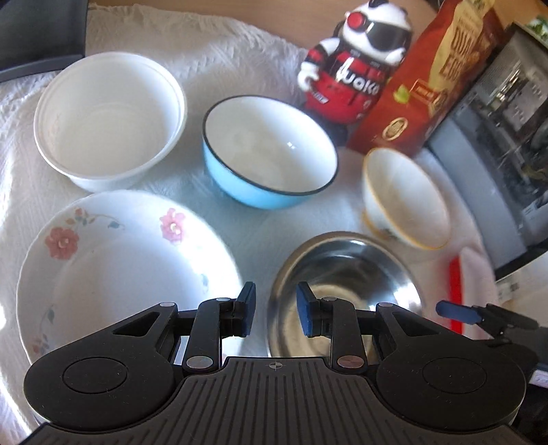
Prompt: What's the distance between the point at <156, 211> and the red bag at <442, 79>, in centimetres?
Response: 38.5 cm

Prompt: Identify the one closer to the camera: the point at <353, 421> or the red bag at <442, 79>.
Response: The point at <353, 421>

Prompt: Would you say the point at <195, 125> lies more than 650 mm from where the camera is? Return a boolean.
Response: False

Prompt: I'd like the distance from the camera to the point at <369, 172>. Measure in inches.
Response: 11.6 in

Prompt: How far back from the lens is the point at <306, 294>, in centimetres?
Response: 11.9 cm

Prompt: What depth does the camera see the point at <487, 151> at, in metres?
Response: 0.380 m

